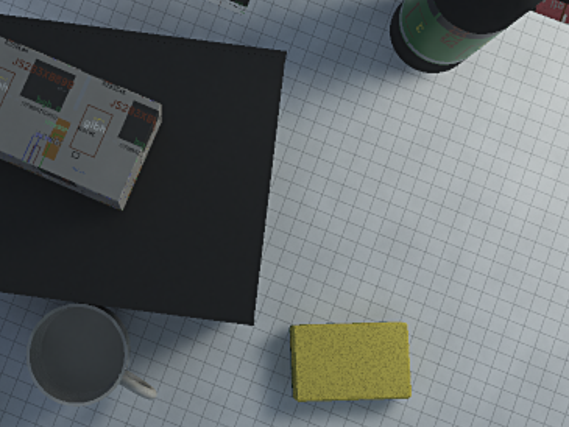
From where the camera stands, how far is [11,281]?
2.575ft

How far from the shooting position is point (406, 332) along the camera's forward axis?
38.95 inches

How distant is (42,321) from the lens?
0.873 meters

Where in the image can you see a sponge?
(349,362)

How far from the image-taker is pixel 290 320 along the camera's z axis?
1.002m

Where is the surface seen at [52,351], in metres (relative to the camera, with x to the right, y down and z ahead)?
(-0.231, 0.138, 0.964)

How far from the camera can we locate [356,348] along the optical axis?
38.65 inches

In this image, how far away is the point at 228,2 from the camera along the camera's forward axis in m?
1.020

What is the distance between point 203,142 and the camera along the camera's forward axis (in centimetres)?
81.4

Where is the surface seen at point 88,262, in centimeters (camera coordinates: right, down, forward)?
(-16.0, 4.1, 79.4)

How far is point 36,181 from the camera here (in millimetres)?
794
